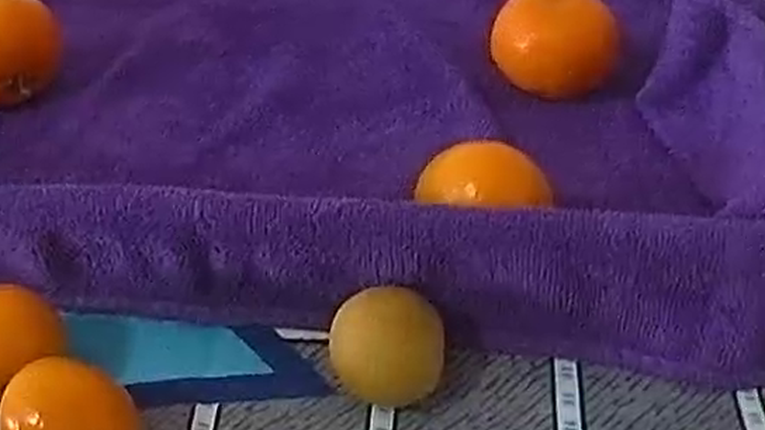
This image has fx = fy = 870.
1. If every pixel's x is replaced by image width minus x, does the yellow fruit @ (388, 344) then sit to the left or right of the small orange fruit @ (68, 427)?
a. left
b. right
a. left
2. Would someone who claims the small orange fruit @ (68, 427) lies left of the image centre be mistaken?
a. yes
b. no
b. no
